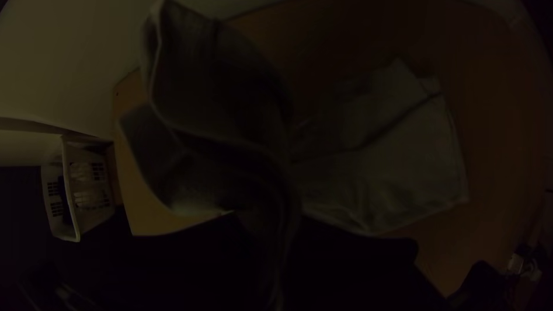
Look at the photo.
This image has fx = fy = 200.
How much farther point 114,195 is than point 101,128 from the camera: 5.7 inches.
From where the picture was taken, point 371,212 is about 9.8 inches away.
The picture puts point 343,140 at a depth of 10.1 inches.
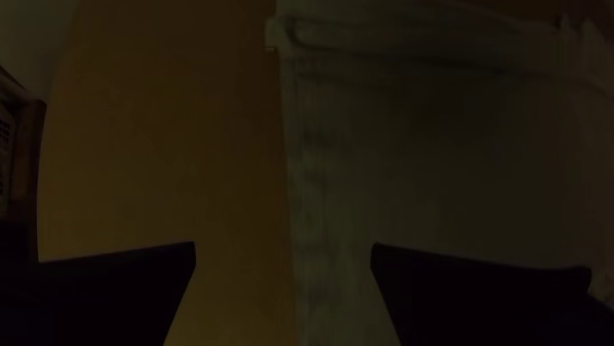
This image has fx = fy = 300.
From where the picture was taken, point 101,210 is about 9.2 inches away.
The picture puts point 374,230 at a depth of 9.3 inches.
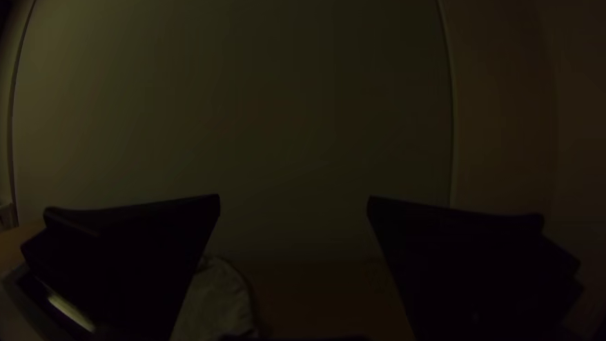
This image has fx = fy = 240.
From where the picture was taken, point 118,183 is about 20.4 inches away.
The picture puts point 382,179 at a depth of 23.9 inches.
